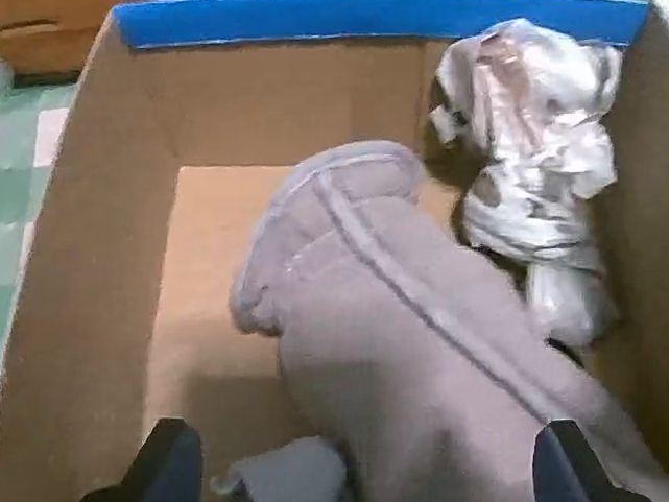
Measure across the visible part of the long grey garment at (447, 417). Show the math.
Real size ≈ 8.3 cm
Endpoints: (358, 491), (544, 337)
Size in the image = √((544 − 358)² + (491 − 337)²) = 241 px
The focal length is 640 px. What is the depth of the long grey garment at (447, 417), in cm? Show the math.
Depth = focal length × real size ÷ size in the image = 640 × 8.3 ÷ 241 = 22.0 cm
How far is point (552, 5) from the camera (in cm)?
23.0
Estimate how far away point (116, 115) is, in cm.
24.3
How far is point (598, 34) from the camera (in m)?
0.240
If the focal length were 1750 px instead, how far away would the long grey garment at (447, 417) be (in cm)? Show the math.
Depth = focal length × real size ÷ size in the image = 1750 × 8.3 ÷ 241 = 60.3 cm
